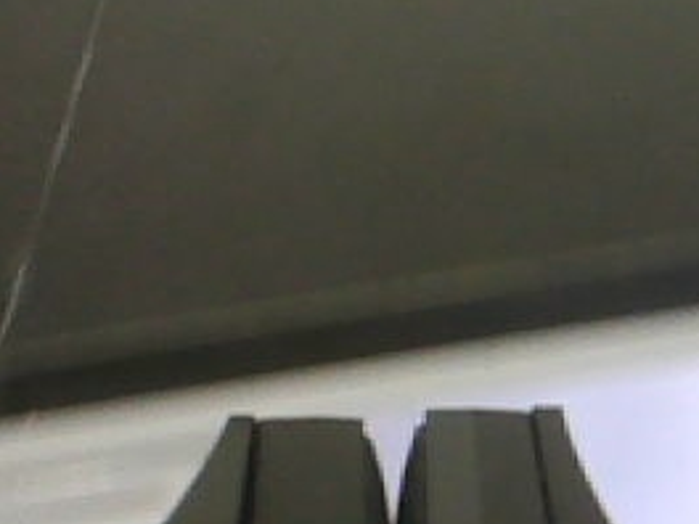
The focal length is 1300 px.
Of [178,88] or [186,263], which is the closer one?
[186,263]

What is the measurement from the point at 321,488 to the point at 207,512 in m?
0.010

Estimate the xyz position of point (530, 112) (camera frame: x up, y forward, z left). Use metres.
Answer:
(0.042, 0.362, -0.051)

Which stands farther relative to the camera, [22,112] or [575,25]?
[22,112]

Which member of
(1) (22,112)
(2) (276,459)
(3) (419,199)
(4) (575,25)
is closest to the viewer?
(2) (276,459)

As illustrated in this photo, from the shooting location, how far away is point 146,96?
410 millimetres

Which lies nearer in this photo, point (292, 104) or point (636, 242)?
point (636, 242)

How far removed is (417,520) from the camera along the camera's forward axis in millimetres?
102

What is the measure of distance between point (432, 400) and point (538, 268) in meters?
0.052

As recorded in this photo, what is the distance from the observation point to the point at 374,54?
0.401 metres

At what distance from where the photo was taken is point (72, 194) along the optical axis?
0.380 m

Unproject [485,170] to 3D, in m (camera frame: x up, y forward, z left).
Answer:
(0.025, 0.347, -0.037)

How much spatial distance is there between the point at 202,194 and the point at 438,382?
0.281 ft

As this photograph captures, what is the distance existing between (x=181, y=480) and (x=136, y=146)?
10.1 cm

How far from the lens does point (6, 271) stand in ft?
1.182

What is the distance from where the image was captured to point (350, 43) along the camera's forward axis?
1.344 feet

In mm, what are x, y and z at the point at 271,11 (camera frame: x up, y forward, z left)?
(84, 435, 26)

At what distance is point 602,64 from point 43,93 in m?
0.181

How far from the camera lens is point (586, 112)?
356 mm

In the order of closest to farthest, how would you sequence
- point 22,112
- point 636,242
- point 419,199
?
point 636,242
point 419,199
point 22,112

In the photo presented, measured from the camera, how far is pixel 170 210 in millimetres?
364

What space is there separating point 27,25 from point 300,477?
1.262 feet

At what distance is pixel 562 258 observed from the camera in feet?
1.045
